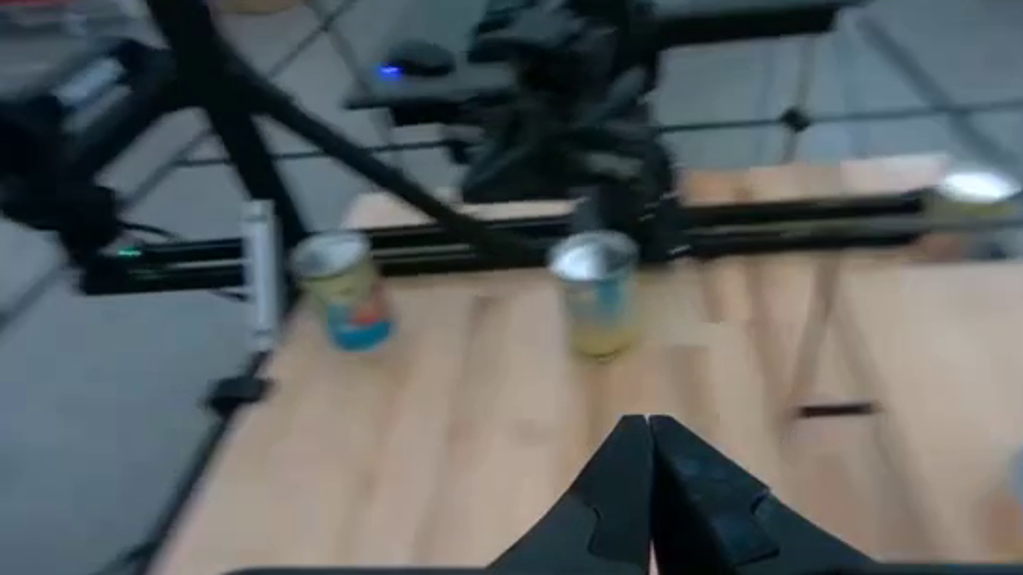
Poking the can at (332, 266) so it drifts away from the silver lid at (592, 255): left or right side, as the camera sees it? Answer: right
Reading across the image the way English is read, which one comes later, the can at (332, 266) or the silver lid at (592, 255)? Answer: the silver lid
